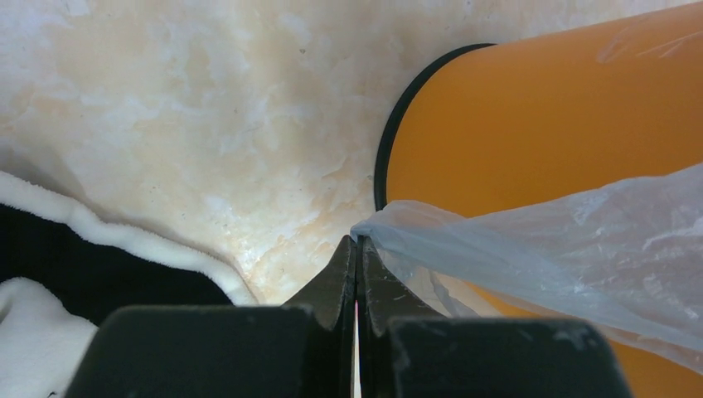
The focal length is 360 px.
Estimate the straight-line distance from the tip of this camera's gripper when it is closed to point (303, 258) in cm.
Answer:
14.7

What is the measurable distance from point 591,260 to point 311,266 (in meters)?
0.199

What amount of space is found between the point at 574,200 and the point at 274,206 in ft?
0.635

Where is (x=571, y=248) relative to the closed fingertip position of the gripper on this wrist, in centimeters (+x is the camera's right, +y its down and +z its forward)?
(9.1, 0.2, 0.2)

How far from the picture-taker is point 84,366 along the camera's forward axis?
0.106 feet

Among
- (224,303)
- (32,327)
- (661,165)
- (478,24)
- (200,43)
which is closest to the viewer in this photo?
(661,165)

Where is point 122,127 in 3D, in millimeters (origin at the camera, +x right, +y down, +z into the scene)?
(-145, -44, 219)

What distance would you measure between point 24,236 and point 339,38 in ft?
0.755

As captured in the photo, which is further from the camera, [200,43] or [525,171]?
[200,43]

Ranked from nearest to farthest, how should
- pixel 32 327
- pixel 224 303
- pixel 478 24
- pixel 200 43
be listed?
pixel 32 327, pixel 200 43, pixel 224 303, pixel 478 24

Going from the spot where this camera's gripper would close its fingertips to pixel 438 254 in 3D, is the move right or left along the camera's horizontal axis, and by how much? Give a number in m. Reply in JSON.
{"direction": "right", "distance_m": 0.035}

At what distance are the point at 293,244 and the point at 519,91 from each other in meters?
0.189

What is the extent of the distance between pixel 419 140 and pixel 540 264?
0.143 metres

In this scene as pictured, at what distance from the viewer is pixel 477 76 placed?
0.799 ft

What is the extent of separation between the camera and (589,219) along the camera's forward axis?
0.498 feet

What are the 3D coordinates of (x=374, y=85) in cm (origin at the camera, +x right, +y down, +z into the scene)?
(1.3, -8.9, 28.1)

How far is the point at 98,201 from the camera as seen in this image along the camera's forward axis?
0.222 m

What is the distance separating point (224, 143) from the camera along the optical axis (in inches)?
9.65

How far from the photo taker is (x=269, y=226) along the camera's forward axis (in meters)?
0.270

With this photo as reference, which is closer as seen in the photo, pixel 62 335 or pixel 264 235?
pixel 62 335

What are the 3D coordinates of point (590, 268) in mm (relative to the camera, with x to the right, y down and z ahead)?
(97, 29, 148)

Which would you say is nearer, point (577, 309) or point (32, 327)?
point (577, 309)

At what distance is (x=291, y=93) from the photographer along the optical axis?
25.6 centimetres

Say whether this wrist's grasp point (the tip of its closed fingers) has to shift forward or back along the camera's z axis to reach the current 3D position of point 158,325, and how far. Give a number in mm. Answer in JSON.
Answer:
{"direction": "back", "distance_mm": 115}

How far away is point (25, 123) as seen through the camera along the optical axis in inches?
7.88

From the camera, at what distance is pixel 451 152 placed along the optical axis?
24.3cm

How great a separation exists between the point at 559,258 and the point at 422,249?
0.191 feet
